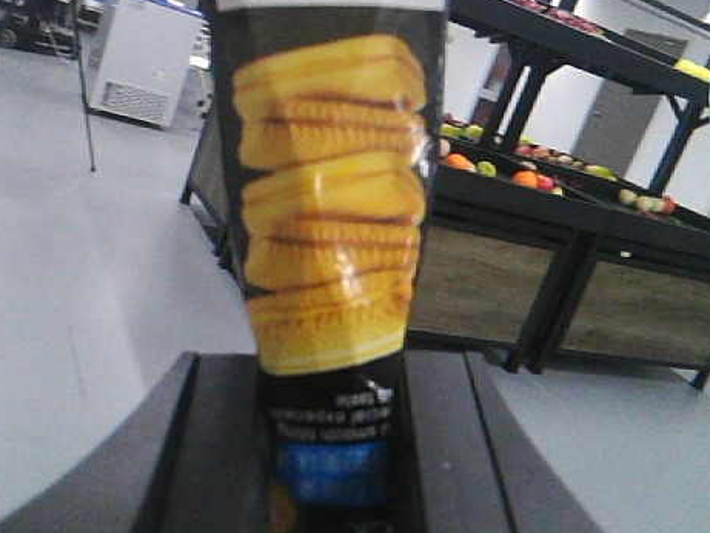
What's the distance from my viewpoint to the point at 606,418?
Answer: I'd say 2.63m.
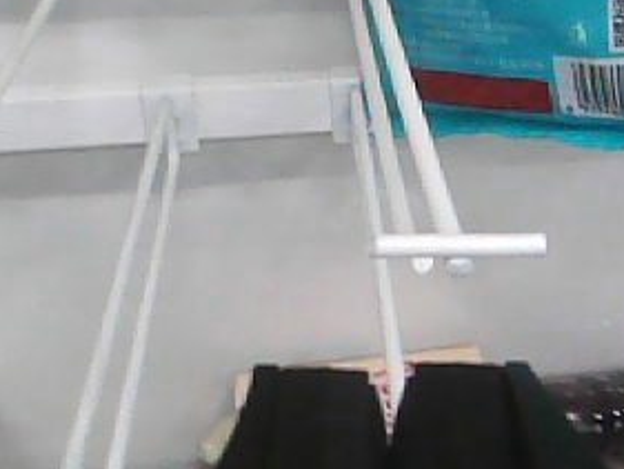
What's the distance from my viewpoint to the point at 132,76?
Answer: I'd say 0.57m.
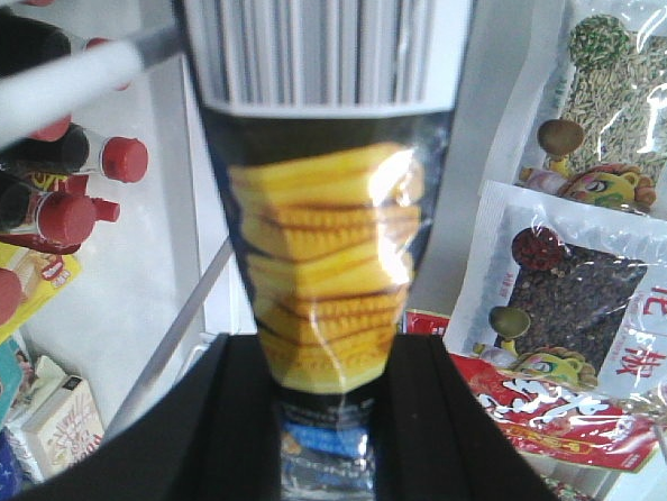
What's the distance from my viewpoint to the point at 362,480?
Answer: I'd say 0.11m.
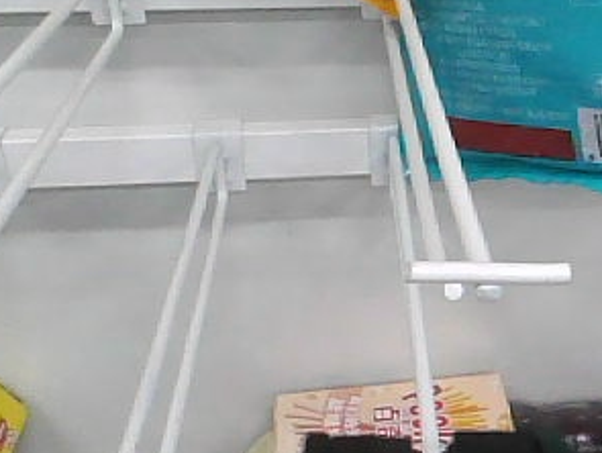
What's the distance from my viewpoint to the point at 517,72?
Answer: I'd say 0.45m.
